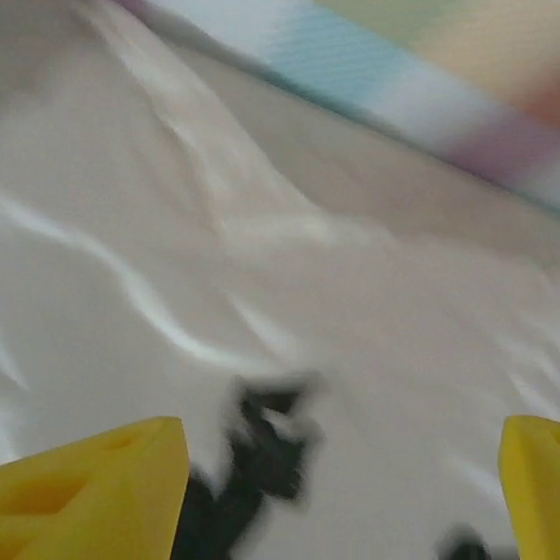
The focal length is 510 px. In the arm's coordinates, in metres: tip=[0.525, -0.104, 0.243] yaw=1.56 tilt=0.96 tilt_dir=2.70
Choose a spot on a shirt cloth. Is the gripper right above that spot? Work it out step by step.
Shirt cloth: pixel (385, 317)
Where the gripper would land: (133, 454)
Error right in the image ≈ 0.161 m
Error up in the image ≈ 0.094 m
Image right, in the arm's axes = (cos(yaw), sin(yaw)) = (cos(1.56), sin(1.56)) = (0.011, 1.000)
Image up, in the arm's axes = (-sin(yaw), cos(yaw)) = (-1.000, 0.011)
Move = error right × image right + error up × image up = 0.161 × (0.011, 1.000) + 0.094 × (-1.000, 0.011) = (-0.092, 0.162) m
Target = tip + move = (0.525, -0.104) + (-0.092, 0.162) = (0.433, 0.058) m
Distance to move = √((-0.092)² + 0.162²) = 0.186 m
Lined up (within 0.02 m)? 0.186 ≥ 0.02, so no
